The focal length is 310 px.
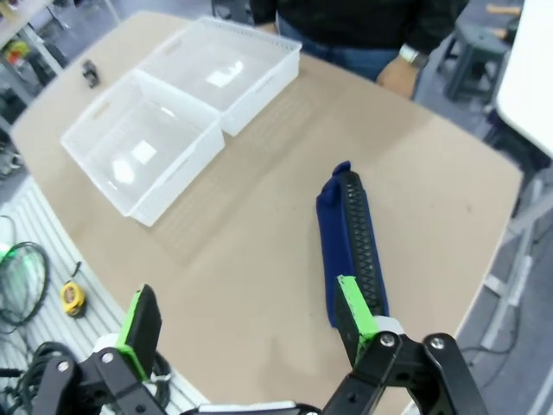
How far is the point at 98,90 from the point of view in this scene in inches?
26.52

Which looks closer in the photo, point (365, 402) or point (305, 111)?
point (365, 402)

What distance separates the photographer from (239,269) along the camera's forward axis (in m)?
0.46

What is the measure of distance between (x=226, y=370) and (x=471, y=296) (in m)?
0.36

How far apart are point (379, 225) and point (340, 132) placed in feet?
0.59

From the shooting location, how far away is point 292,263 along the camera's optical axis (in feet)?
1.50

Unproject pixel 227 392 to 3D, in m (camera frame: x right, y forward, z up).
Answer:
(-0.061, 0.390, -0.243)

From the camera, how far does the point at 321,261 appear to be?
0.45m

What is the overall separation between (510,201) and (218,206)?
1.585ft

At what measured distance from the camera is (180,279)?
1.533ft

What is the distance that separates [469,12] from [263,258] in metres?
2.85

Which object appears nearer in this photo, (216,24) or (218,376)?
(218,376)

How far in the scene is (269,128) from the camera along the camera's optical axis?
0.56 m

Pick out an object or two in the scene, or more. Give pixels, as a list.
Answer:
- tape measure [73,298]
- pouch [350,245]

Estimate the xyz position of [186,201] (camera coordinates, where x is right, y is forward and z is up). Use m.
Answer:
(-0.144, 0.520, 0.027)

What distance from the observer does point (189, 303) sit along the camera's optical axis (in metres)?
0.45

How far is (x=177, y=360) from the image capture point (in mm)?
418

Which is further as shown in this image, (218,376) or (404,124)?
(404,124)
